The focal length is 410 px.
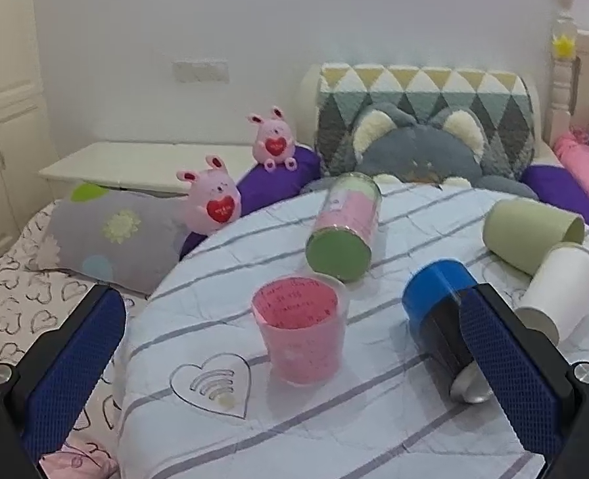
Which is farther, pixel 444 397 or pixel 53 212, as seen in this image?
pixel 53 212

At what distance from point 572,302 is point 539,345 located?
264 mm

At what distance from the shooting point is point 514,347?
0.083 metres

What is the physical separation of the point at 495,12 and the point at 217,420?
1.338m

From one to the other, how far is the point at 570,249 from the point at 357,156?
829 millimetres

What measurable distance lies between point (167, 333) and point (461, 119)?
96.4 centimetres

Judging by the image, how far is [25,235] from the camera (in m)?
1.310

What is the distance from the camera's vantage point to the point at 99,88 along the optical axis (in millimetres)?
1613

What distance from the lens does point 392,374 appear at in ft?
1.016

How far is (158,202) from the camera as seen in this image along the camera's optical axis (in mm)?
1198

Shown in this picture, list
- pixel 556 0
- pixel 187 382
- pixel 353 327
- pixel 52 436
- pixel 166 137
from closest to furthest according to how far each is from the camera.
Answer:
pixel 52 436 → pixel 187 382 → pixel 353 327 → pixel 556 0 → pixel 166 137

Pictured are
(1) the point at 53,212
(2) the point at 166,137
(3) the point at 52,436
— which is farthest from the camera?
(2) the point at 166,137

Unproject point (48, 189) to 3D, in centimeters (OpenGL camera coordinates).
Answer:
(-126.9, 21.0, -181.3)

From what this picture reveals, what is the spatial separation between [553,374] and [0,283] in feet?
4.736

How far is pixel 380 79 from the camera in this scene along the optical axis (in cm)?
116.1

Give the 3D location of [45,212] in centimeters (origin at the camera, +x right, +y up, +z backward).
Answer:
(-97.7, 7.0, -137.6)

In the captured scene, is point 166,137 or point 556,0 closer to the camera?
point 556,0

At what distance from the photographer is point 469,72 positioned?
1.118 meters

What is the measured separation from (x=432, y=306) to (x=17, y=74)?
6.744 ft

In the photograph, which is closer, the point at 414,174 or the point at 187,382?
the point at 187,382

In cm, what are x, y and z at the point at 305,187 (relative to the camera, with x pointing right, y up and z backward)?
(2.8, 13.4, -105.0)

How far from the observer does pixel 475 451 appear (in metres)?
0.235

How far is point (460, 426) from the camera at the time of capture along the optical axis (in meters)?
0.257
